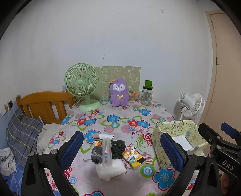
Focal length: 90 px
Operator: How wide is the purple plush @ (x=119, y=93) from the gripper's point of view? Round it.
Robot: 5 inches
